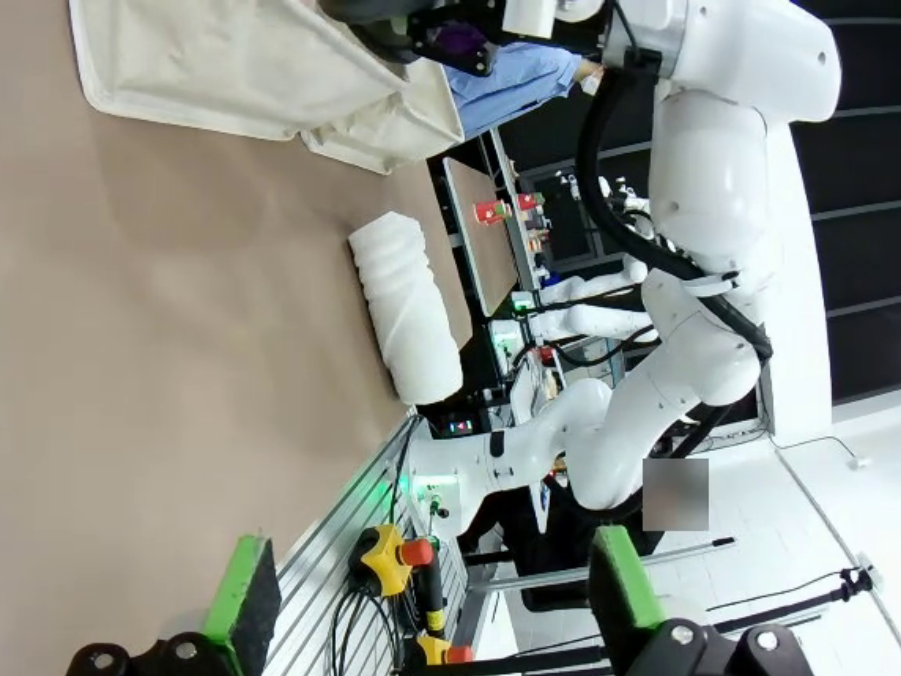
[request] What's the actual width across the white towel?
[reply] 8.0 cm.
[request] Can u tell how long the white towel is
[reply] 20.9 cm.
